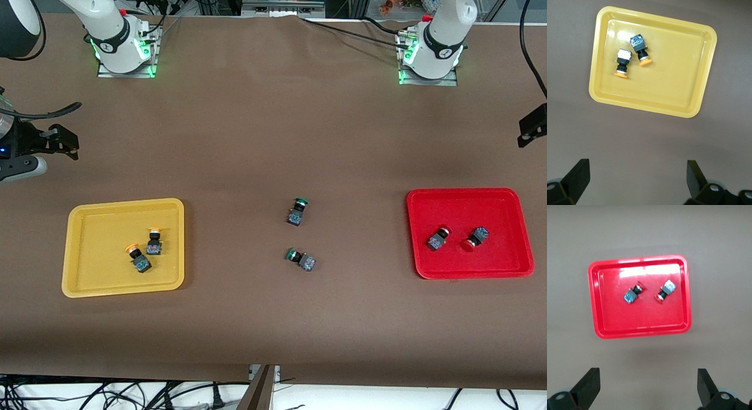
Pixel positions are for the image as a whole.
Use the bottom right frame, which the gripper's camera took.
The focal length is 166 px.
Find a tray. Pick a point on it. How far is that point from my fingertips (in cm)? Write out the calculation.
Where the fingertips would meet: pixel (649, 371), depth ~ 16.4 cm
Tray: pixel (607, 319), depth ~ 58.7 cm
Forward = object depth - fingertip depth = 58.7 - 16.4 = 42.3 cm
Right of the fingertips ~ -17.7 cm
Down from the fingertips ~ -2.4 cm
Distance = sqrt(forward**2 + right**2 + down**2) = sqrt(42.3**2 + (-17.7)**2 + (-2.4)**2) = 45.9 cm
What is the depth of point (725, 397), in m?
0.103
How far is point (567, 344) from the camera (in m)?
0.596
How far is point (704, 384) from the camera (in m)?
0.128
